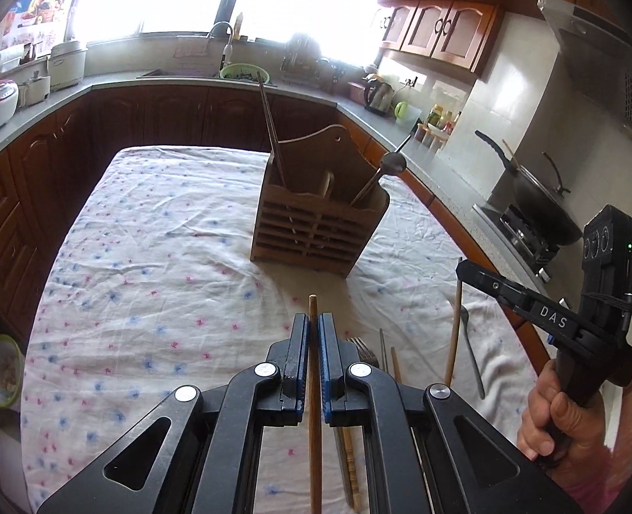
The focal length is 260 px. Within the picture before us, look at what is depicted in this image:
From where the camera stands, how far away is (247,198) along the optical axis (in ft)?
1.43

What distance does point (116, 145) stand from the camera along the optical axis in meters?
1.04

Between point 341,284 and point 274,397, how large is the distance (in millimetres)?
297

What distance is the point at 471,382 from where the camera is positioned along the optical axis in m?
0.30

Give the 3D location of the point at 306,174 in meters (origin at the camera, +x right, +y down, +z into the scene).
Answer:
(-0.012, -0.105, 0.318)

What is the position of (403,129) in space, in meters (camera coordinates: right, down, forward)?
(0.505, -0.727, 1.288)

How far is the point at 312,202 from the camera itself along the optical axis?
0.932ft

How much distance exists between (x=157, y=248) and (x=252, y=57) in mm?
1724

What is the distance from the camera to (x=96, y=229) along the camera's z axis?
278 millimetres

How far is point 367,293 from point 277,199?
0.604 feet

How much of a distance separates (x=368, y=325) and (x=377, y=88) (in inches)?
60.72

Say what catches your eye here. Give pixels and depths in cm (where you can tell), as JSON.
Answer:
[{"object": "fork", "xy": [365, 350]}, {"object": "table", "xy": [156, 248], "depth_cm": 29.8}, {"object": "chopstick", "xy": [314, 402]}]

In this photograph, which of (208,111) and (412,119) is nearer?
(208,111)

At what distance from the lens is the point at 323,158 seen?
0.31 m

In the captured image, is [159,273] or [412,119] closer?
[159,273]

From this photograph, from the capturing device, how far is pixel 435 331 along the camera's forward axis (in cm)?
34.9

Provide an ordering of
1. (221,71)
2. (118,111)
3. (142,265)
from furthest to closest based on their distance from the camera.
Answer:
(221,71), (118,111), (142,265)

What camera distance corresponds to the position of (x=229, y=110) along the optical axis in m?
1.16
